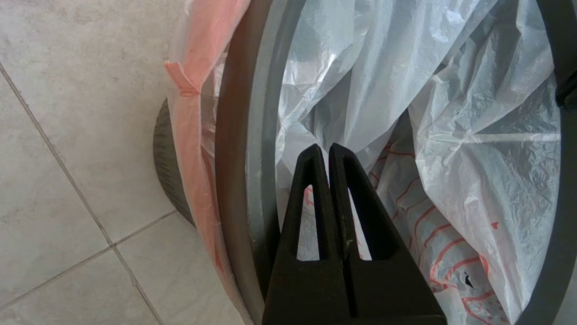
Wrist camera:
**Distance of the new bag at <459, 107> from the lens, in inches?**
~9.3 inches.

**Tell me the distance between the spot at pixel <357, 281> and the new bag at <459, 107>. I need it in inches.**
~8.0 inches.

**I need to know: is the spot at pixel <254, 157> over 2.6 inches from the camera? True or false?**
True.

**Depth of the spot at pixel <448, 67> from the viewer, in inches?**
~9.1 inches.

**how far apart the spot at pixel <448, 67> and the spot at pixel <537, 256>
I need it in inches.**
~5.2 inches.

**At what distance from the camera does the spot at pixel <66, 294> appear, in inches?**
~12.4 inches.

